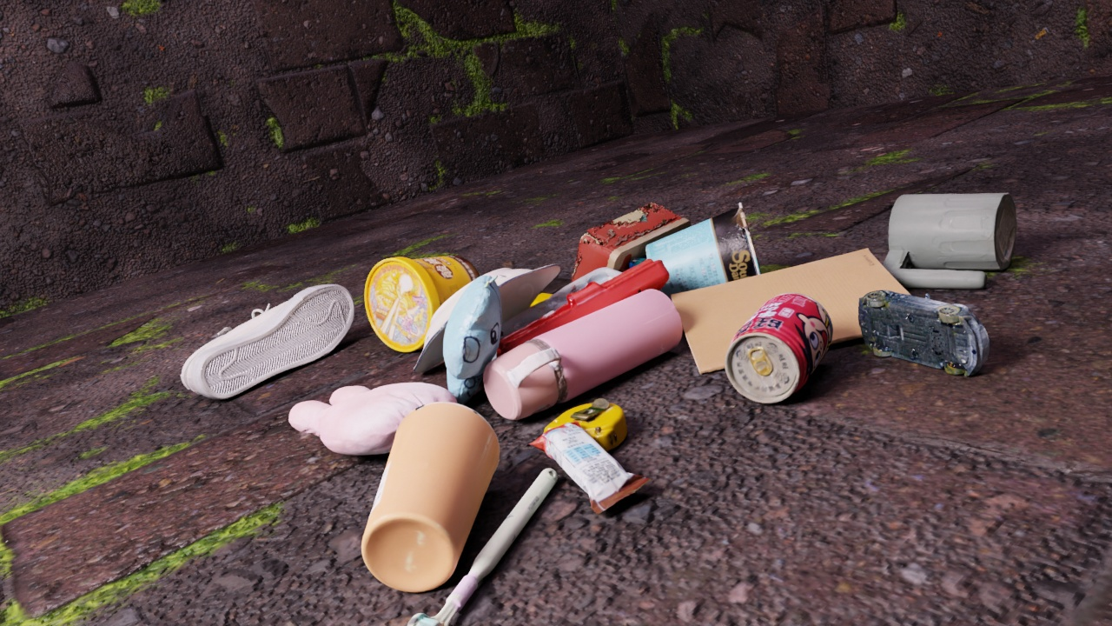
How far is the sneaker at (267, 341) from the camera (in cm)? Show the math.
Edge pixels: (181, 381), (354, 305)
Physical span across the view: about 24.6 cm
Span in pixels = sqrt((354 - 181)^2 + (381 - 305)^2) = 189 px
Focal length: about 800 px
Distance = focal length * physical span / span in pixels = 800 * 24.6 / 189 = 104.1 cm
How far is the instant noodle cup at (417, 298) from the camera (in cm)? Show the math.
Edge pixels: (367, 275), (477, 275)
Physical span across the view: about 14.2 cm
Span in pixels = 477 - 367 = 110 px
Distance = focal length * physical span / span in pixels = 800 * 14.2 / 110 = 103.3 cm
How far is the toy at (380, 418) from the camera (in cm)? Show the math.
Edge pixels: (289, 412), (455, 402)
Physical span across the view: about 15.2 cm
Span in pixels = sqrt((455 - 289)^2 + (412 - 402)^2) = 166 px
Distance = focal length * physical span / span in pixels = 800 * 15.2 / 166 = 73.3 cm
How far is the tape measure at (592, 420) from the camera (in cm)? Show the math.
Edge pixels: (556, 417), (626, 437)
Physical span across the view: about 5.8 cm
Span in pixels = sqrt((626 - 556)^2 + (437 - 417)^2) = 73 px
Distance = focal length * physical span / span in pixels = 800 * 5.8 / 73 = 63.6 cm
